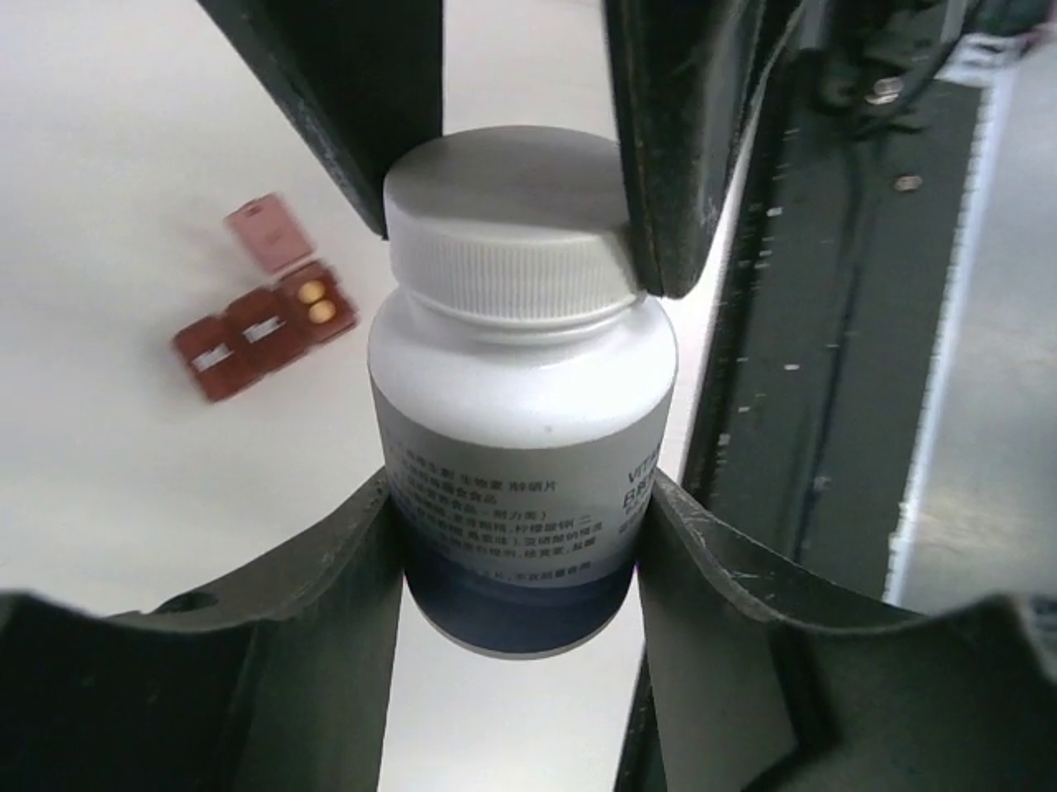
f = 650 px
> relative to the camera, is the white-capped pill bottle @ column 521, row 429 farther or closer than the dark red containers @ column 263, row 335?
Closer
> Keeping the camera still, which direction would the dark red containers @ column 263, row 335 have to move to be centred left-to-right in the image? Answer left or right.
Right
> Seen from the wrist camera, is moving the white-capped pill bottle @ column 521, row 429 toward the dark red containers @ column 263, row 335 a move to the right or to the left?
Left
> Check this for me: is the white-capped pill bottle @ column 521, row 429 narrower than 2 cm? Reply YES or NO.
NO
